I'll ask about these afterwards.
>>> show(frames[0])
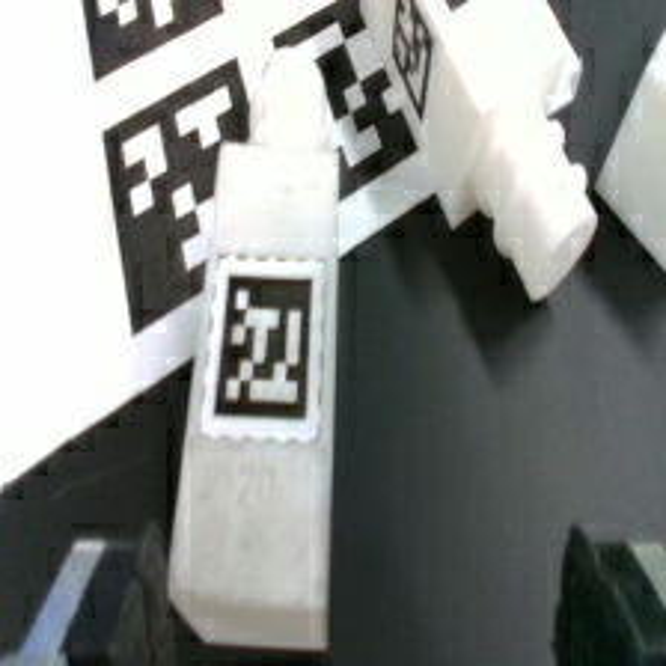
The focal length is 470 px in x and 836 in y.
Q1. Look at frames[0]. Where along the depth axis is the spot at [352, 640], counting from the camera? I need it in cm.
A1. About 11.5 cm from the camera.

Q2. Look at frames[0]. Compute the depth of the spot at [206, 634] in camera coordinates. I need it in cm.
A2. Approximately 10.4 cm.

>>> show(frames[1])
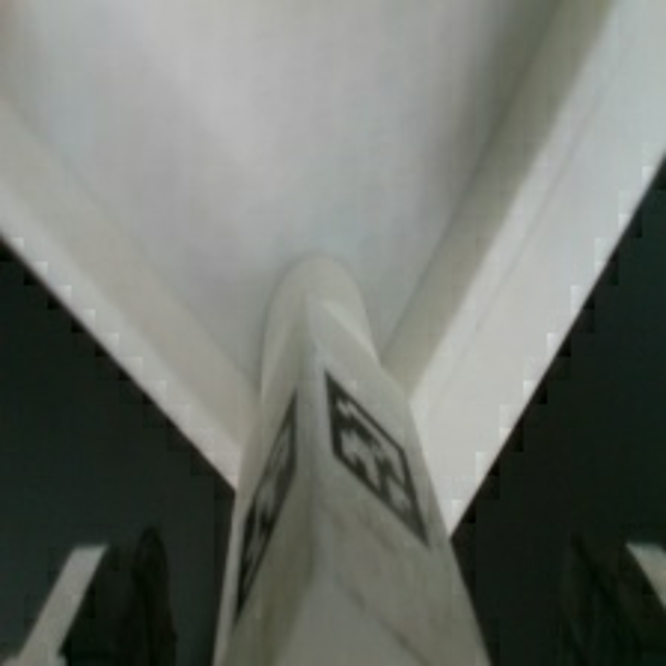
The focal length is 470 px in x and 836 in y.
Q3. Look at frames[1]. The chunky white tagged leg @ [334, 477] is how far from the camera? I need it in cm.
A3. The depth is 7.2 cm.

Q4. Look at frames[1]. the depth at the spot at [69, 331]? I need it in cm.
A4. 14.3 cm, roughly.

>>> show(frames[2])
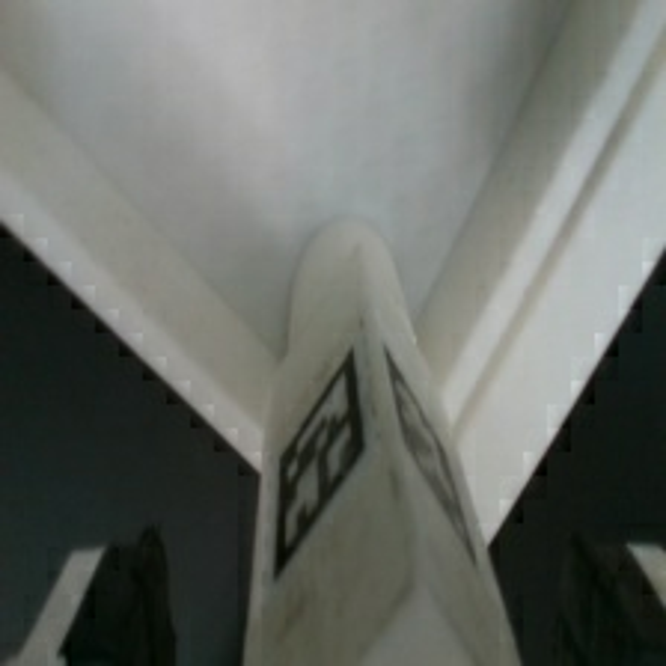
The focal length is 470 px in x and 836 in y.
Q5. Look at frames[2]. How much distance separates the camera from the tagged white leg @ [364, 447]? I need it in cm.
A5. Its depth is about 7.2 cm.

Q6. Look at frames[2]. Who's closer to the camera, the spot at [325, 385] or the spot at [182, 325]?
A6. The nearer one is the spot at [325, 385].

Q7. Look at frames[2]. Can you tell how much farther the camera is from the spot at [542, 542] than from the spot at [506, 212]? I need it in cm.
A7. Around 5.0 cm, I think.

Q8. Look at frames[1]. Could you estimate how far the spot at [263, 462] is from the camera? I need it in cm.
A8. Estimated at 9.6 cm.

